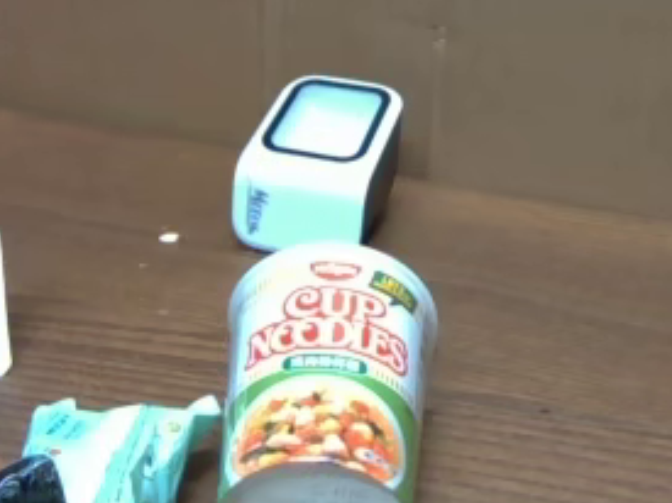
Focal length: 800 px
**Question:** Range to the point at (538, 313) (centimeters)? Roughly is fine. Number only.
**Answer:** 48

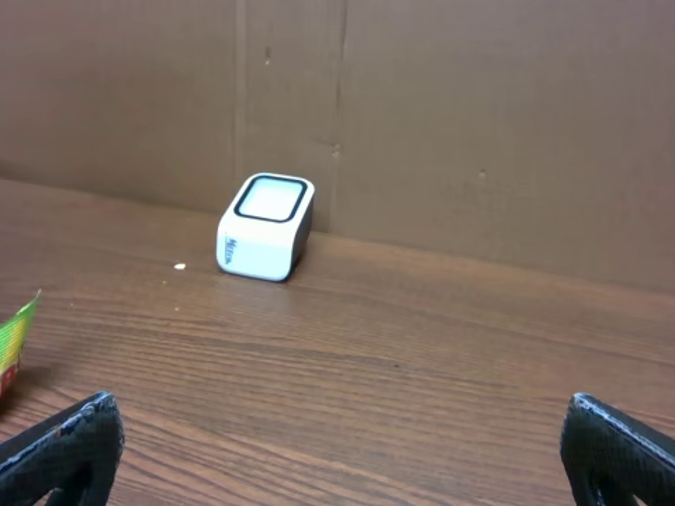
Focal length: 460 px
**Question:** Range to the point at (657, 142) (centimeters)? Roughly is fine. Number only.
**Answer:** 52

